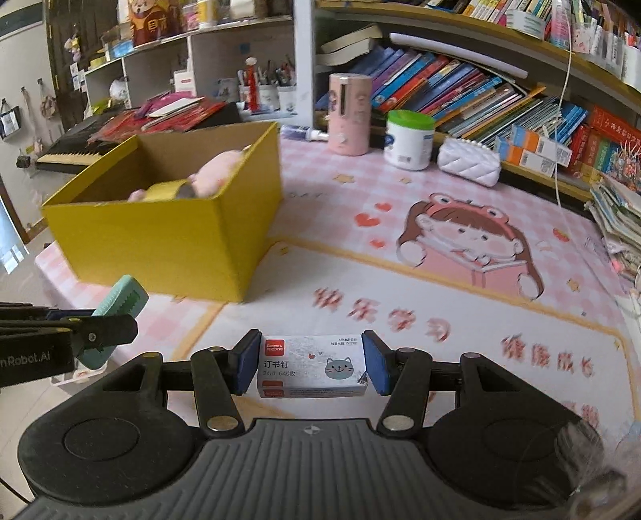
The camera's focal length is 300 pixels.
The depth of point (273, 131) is 35 cm.
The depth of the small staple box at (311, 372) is 12 cm.
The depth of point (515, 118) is 49 cm.
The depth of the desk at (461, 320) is 27 cm.
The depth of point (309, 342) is 13 cm.
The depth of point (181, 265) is 26 cm.
